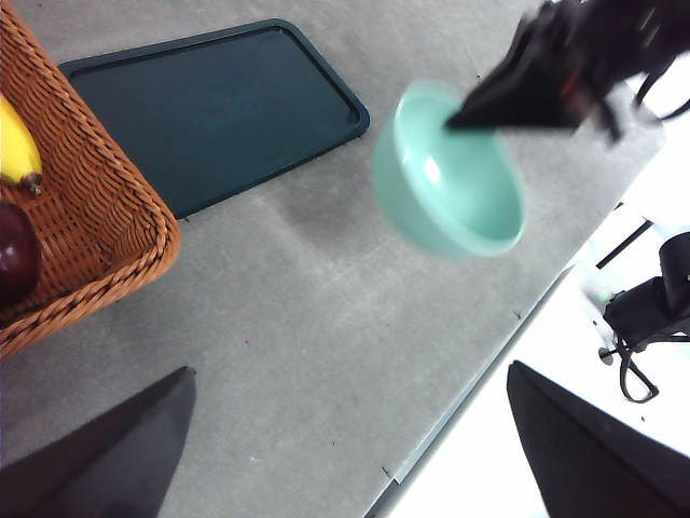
Seen from the wrist camera, the plum near (x=13, y=254) is offset from the fingertips by 19.0 centimetres left.
The up/down offset of the dark tray near (x=217, y=108) from the tool axis, in the tool frame, is 4.3 centimetres up.
To center on the hanging bowl near (x=447, y=174), the arm must translate right.
The forward offset of the hanging bowl near (x=447, y=174) from the gripper's fingertips along the gripper's pointing direction is 30.1 centimetres.
The approach depth from the fingertips to the plum near (x=13, y=254) is about 15.2 centimetres.
